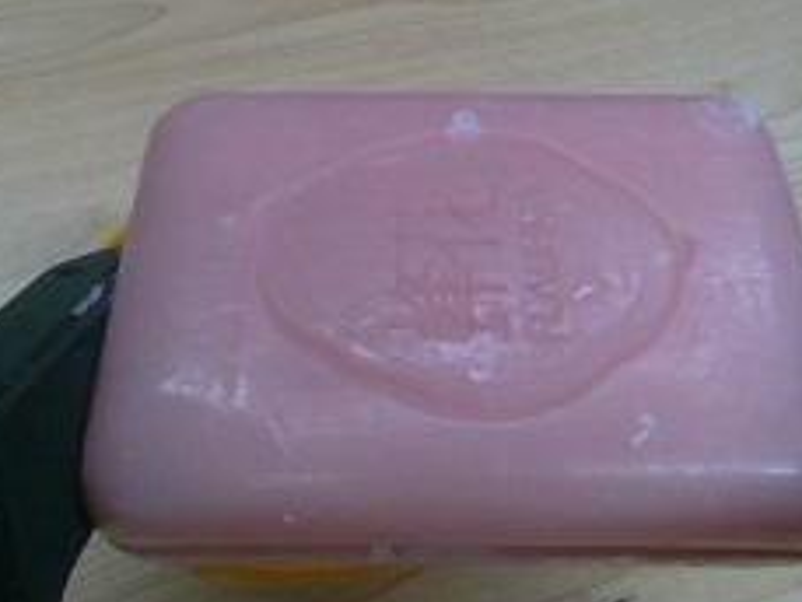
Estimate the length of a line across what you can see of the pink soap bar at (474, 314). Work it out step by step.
True size ≈ 5.0 cm
Edges: (474, 96), (474, 554)
Apparent size = 554 − 96 = 458 px
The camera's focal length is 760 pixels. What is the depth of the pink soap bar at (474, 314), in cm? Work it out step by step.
Distance from the camera = focal length × true size ÷ apparent size = 760 × 5.0 ÷ 458 = 8.3 cm
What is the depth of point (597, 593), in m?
0.16
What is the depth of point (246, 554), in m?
0.07
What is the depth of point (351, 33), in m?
0.22
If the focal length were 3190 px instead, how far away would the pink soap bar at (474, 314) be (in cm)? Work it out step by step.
Distance from the camera = focal length × true size ÷ apparent size = 3190 × 5.0 ÷ 458 = 34.8 cm
